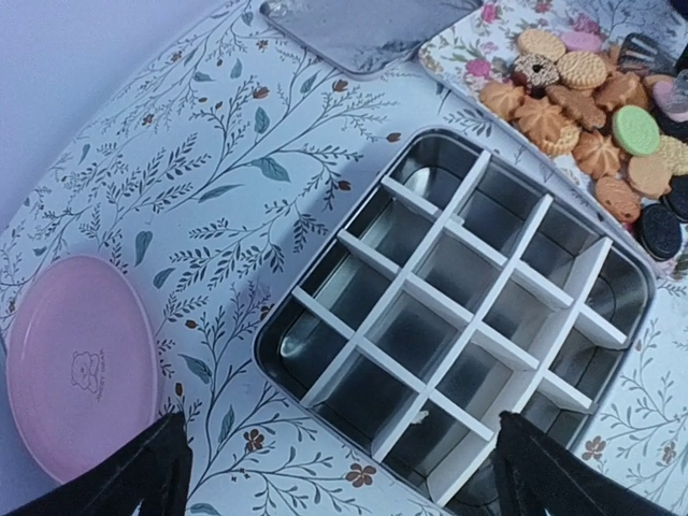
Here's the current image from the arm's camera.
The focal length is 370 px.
Q1. Along the viewing direction, how far away is the divided tin at (462, 324) in inches? Just the number.
A1. 7.6

Q2. Please compute the straight-line distance between the pink plate at (81, 367) and the divided tin at (462, 324). Measure in inches. Just the number.
A2. 12.0

Q3. How far does the spot at pixel (438, 355) lie from the point of view of this shot in inches? Just the number.
A3. 8.8

Q4. Is the pink plate at (81, 367) more in the foreground than the spot at pixel (531, 497)? True or false?
A4. False.

Q5. How far away from the viewer does the spot at pixel (401, 53) sit in inches? Just the number.
A5. 11.8

Q6. What depth does the camera see the spot at pixel (148, 62) at in inches? Just the number.
A6. 14.4

Q7. Please report the distance between the lens and the spot at pixel (145, 388). Measure in inches. Just the number.
A7. 9.4

Q8. camera distance: the spot at pixel (371, 331) less than the spot at pixel (102, 447)? True or false?
A8. True.

